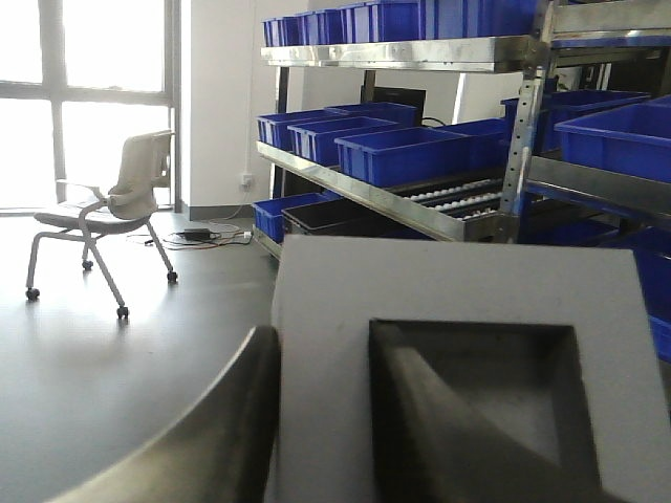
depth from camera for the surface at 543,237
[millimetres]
The camera is 1752 mm from the surface at 543,237.

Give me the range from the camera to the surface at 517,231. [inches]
Estimated at 62.5 in.

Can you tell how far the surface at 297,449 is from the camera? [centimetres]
9.6 cm.

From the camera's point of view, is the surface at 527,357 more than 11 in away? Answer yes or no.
No

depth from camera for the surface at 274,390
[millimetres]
Maybe 104 mm.

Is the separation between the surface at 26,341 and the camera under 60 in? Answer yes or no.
No

